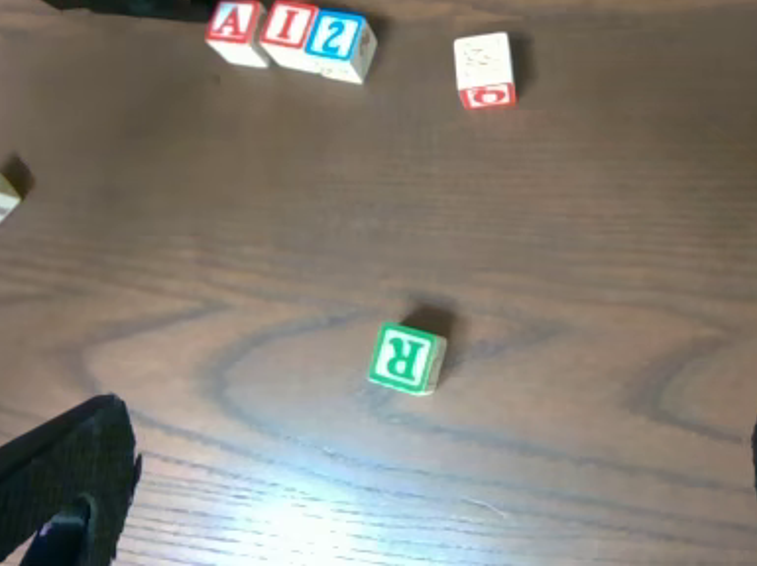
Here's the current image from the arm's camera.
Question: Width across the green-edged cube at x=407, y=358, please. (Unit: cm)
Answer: 3.3 cm

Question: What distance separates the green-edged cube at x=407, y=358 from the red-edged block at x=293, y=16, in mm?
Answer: 209 mm

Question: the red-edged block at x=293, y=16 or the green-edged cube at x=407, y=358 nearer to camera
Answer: The green-edged cube

